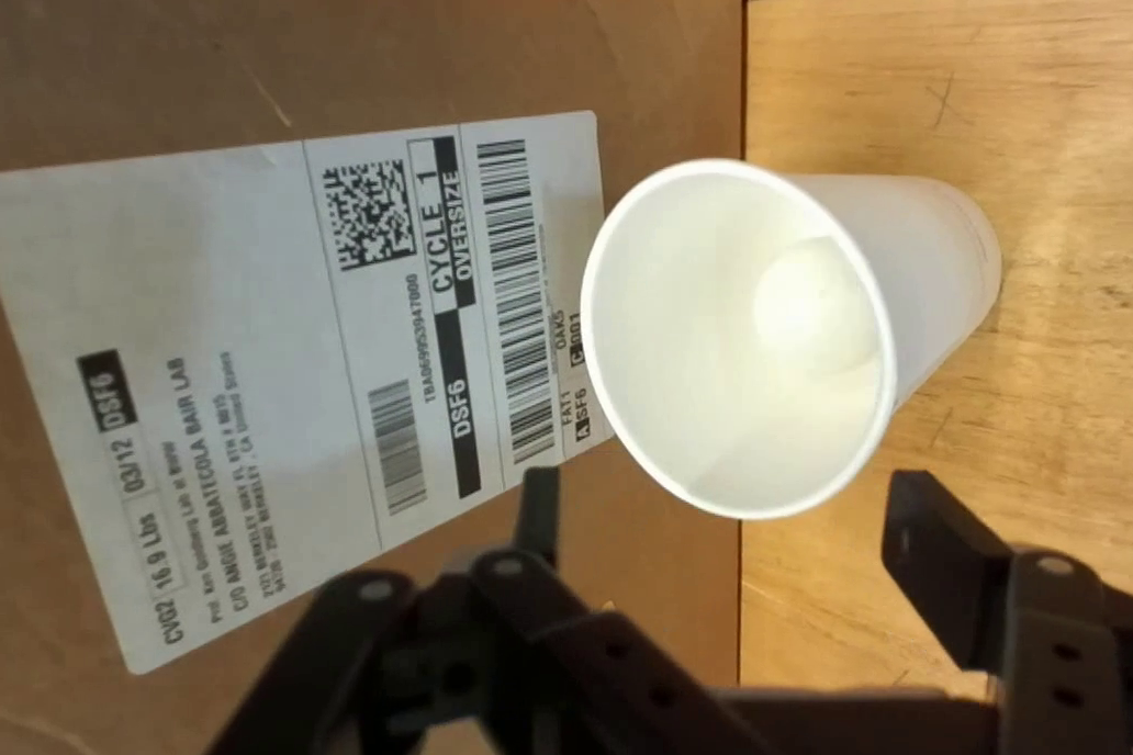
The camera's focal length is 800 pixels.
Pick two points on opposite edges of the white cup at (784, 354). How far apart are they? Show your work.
Actual size ≈ 7.9 cm
Edge pixels: (769, 517), (801, 175)
Size in the image = √((801 − 769)² + (517 − 175)²) = 343 px
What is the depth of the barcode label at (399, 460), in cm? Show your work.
Actual size ≈ 3.3 cm
Edge pixels: (387, 385), (408, 507)
Size in the image = √((408 − 387)² + (507 − 385)²) = 124 px
Depth = focal length × actual size ÷ size in the image = 800 × 3.3 ÷ 124 = 21.3 cm
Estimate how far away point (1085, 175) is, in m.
0.22
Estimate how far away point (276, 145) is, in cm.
16.7
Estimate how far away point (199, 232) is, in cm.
16.0
